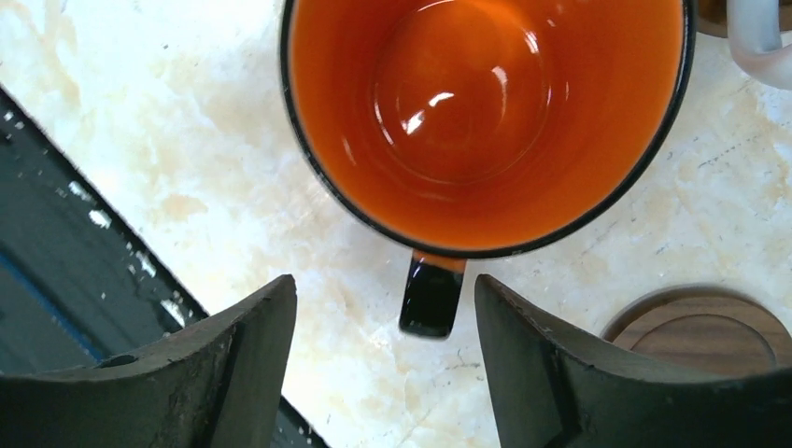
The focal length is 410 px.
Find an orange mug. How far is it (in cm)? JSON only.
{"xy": [482, 109], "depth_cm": 16.7}
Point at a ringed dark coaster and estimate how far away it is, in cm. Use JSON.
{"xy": [700, 327], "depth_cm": 18.2}
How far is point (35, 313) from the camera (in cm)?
21.6
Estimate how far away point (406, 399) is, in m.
0.212
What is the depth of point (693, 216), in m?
0.177
